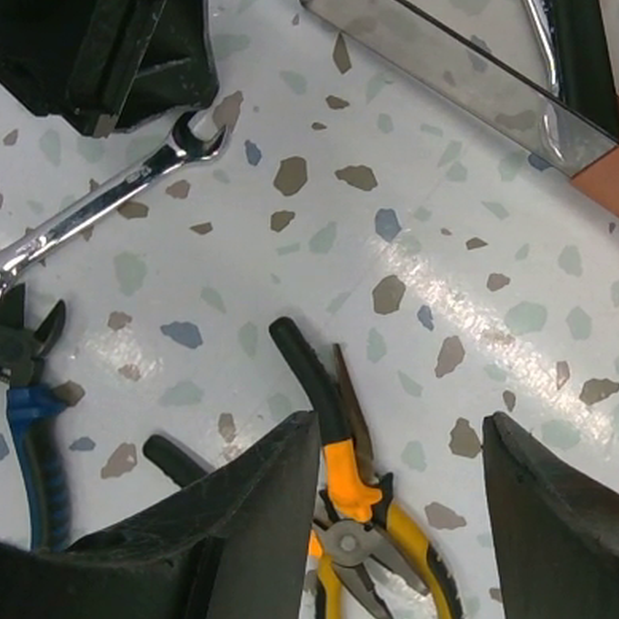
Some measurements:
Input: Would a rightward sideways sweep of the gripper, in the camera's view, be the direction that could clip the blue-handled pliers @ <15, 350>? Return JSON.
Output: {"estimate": "no"}
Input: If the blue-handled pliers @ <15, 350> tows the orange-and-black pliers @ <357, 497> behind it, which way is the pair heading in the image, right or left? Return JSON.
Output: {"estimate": "left"}
